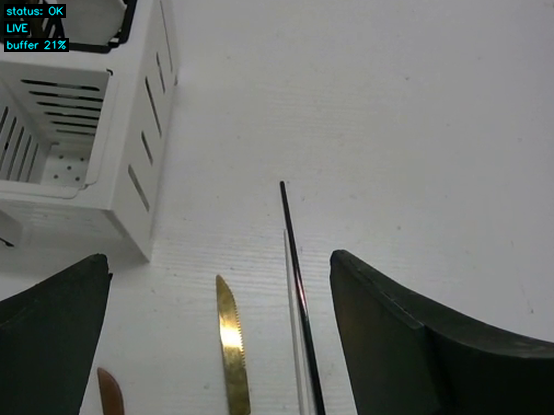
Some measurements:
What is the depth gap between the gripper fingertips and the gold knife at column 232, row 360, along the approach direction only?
38 mm

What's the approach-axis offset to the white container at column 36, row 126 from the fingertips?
170 mm

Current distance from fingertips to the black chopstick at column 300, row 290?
209 mm

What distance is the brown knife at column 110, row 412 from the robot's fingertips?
223 mm

